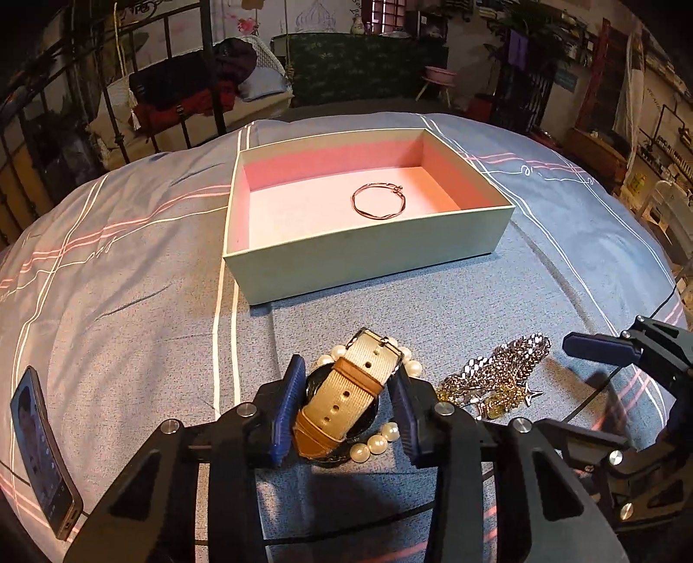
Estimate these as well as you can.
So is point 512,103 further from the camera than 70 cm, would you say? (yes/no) yes
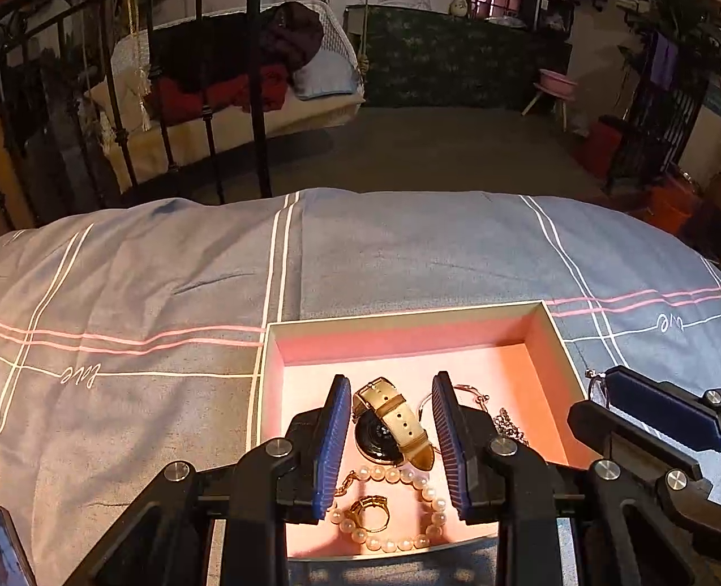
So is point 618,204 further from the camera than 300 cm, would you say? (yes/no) no
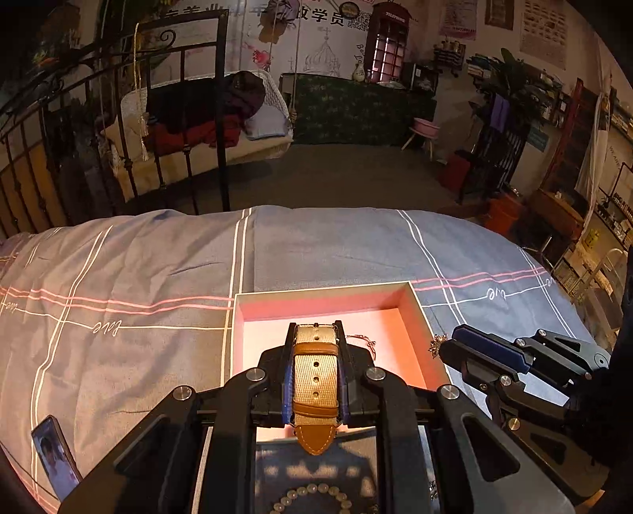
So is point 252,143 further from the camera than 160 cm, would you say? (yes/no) no
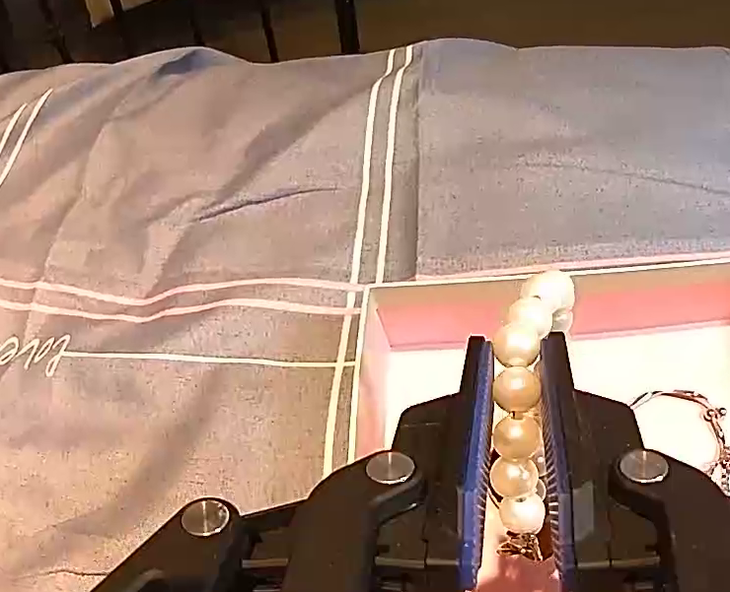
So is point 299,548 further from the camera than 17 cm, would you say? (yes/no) no
